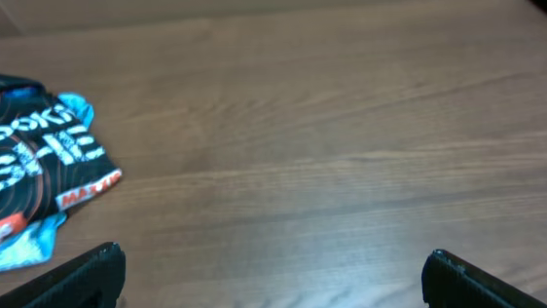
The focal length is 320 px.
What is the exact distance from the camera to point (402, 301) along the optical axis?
0.307 meters

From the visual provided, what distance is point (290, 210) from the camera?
371mm

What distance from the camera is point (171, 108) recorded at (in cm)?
47.6

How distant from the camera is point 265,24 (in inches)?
23.69

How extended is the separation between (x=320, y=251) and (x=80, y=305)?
0.287 metres

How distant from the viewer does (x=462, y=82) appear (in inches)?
19.19

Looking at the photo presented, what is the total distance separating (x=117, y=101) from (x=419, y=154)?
0.448 m

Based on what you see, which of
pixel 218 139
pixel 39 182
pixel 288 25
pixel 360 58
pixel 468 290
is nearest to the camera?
pixel 468 290

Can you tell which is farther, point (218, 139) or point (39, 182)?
point (218, 139)

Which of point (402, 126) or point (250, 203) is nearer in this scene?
point (250, 203)

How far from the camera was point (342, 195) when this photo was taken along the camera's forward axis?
0.378 m

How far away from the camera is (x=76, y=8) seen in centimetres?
58.8

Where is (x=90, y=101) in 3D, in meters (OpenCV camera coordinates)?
(-0.287, -0.082, 0.493)

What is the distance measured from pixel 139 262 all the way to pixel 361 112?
34.4cm

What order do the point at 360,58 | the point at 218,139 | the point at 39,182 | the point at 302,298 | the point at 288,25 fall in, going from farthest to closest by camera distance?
1. the point at 288,25
2. the point at 360,58
3. the point at 218,139
4. the point at 39,182
5. the point at 302,298

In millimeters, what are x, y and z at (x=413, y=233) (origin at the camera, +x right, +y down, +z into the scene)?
(154, 87, 347)

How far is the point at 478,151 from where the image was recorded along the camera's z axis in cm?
40.9

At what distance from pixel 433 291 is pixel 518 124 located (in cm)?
46.1

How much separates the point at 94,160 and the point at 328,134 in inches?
11.81

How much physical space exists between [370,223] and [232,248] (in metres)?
0.156

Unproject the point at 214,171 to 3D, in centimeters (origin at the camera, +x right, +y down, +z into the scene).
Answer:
(-7.5, 2.2, 40.7)

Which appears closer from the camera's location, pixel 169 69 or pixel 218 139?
pixel 218 139

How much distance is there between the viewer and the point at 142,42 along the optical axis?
1.906 feet
